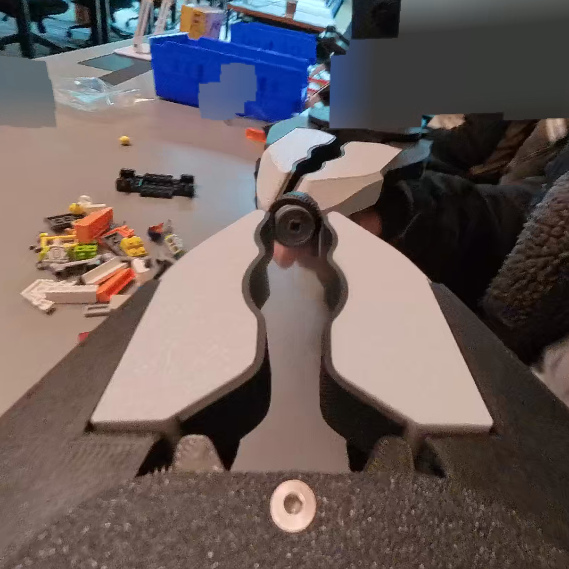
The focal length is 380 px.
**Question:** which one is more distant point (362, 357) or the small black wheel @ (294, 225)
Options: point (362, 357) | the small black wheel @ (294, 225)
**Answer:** the small black wheel @ (294, 225)

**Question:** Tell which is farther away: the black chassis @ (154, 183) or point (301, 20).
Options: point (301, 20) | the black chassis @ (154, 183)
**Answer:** point (301, 20)

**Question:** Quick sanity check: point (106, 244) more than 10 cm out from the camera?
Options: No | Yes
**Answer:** Yes

